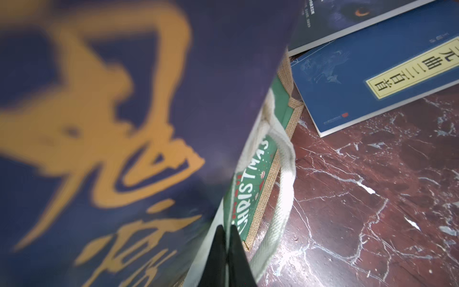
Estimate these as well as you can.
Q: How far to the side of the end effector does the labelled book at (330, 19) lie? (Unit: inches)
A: 6.2 in right
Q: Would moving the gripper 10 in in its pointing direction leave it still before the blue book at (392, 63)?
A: no
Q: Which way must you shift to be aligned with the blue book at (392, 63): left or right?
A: right
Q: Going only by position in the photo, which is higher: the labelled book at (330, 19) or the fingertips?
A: the labelled book at (330, 19)
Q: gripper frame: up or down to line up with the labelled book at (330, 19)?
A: up
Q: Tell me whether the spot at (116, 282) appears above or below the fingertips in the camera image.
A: below
